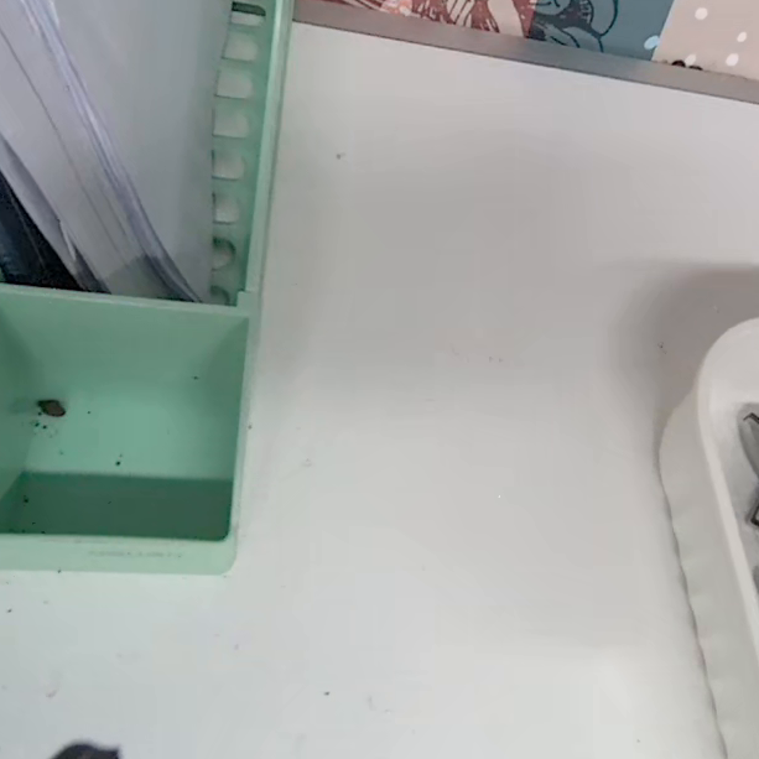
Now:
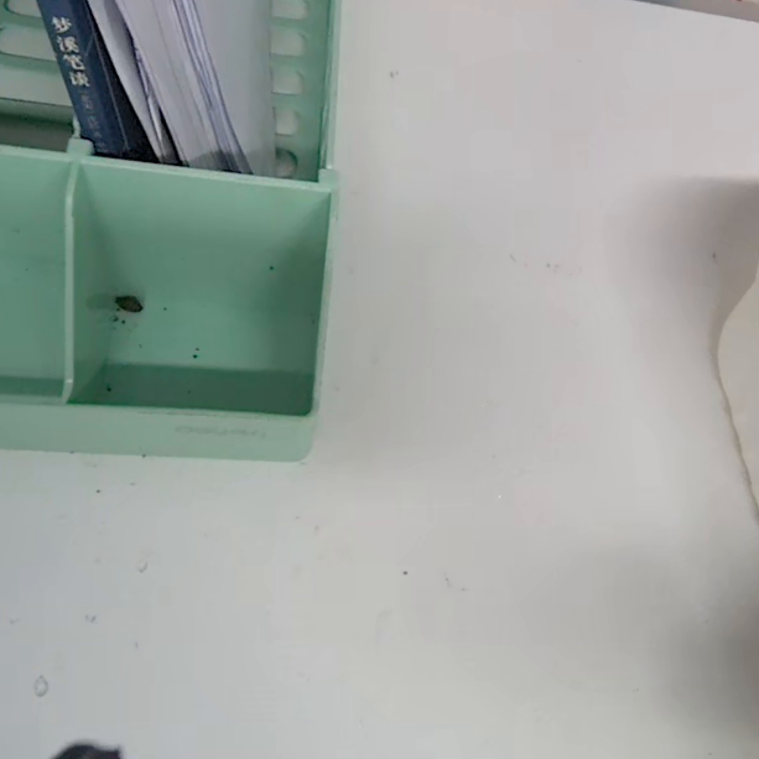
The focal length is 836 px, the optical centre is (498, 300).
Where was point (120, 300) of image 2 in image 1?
[42, 404]
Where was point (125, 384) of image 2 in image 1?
[42, 496]
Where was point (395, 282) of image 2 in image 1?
[331, 379]
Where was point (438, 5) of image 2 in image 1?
[388, 83]
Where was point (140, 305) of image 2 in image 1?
[63, 409]
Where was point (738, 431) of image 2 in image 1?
[678, 535]
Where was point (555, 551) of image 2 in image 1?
[484, 667]
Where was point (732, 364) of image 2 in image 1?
[673, 466]
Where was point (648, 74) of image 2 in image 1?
[602, 153]
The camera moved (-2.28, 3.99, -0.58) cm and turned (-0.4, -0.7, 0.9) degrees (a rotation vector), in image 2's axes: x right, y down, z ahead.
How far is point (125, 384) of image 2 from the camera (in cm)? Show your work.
In image 1: (42, 496)
Lens distortion: small, but non-square pixels can throw off triangulation
Depth by eye ~ 32.9 cm
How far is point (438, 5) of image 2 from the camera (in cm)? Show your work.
In image 1: (388, 83)
Lens distortion: small, but non-square pixels can throw off triangulation
Depth by eye ~ 47.4 cm
